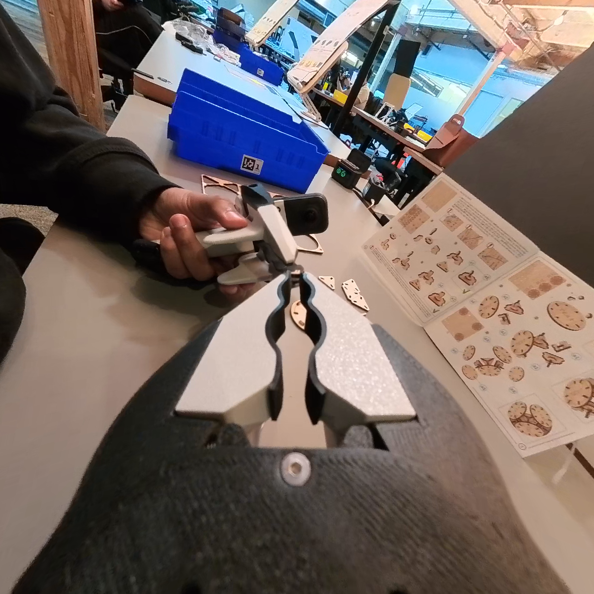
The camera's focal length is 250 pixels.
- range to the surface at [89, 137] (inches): 10.1
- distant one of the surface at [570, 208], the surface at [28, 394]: surface at [570, 208]
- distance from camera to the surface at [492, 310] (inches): 13.0
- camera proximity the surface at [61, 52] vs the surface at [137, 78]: surface at [137, 78]
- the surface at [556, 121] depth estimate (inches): 14.0
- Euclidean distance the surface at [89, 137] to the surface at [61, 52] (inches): 68.6
